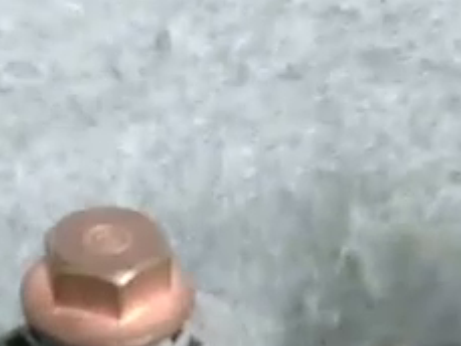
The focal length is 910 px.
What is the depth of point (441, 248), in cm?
21.5
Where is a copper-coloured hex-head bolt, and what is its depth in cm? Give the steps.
Pixel: (109, 290)
Opposite edges: (25, 280), (186, 280)
Span in pixels = 186 - 25 = 161 px
Physical span ≈ 1.9 cm
Distance from the camera = focal length × physical span / span in pixels = 910 × 1.9 / 161 = 10.7 cm
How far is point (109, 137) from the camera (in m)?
0.25
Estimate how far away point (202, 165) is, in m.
0.24
